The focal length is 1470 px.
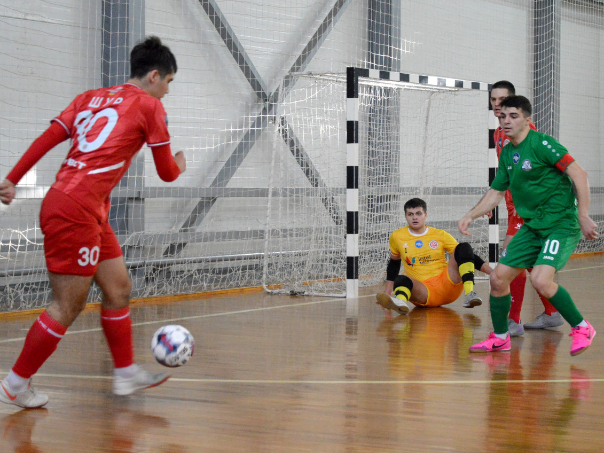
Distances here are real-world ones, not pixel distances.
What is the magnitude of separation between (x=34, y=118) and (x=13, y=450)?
7.75 metres

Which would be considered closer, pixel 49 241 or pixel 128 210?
pixel 49 241

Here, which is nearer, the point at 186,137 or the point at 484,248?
the point at 186,137

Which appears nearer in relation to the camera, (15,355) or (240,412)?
(240,412)

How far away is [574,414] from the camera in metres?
5.60

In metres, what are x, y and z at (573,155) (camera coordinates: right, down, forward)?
(4.31, -1.12, 23.24)

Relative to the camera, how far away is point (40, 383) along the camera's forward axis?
6530 mm

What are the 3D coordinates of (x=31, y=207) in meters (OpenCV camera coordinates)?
(-2.26, -0.16, 12.25)

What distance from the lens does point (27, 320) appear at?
10255 millimetres

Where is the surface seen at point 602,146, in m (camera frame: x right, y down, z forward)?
(5.15, -1.37, 25.07)

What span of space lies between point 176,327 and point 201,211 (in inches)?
326

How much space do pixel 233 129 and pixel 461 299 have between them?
350cm

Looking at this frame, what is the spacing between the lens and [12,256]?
1173cm

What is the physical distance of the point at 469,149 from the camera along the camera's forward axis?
2060 centimetres

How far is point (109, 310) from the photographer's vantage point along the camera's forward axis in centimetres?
594

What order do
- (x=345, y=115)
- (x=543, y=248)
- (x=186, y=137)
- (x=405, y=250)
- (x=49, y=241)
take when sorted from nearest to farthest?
1. (x=49, y=241)
2. (x=543, y=248)
3. (x=405, y=250)
4. (x=186, y=137)
5. (x=345, y=115)

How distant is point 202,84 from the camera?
14.7m

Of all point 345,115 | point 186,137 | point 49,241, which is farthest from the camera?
point 345,115

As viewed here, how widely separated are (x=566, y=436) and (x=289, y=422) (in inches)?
39.9

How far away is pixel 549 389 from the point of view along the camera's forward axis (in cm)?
636

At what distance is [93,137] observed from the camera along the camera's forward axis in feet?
18.2

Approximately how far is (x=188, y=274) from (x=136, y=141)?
7.87 m

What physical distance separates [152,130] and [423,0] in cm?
1421
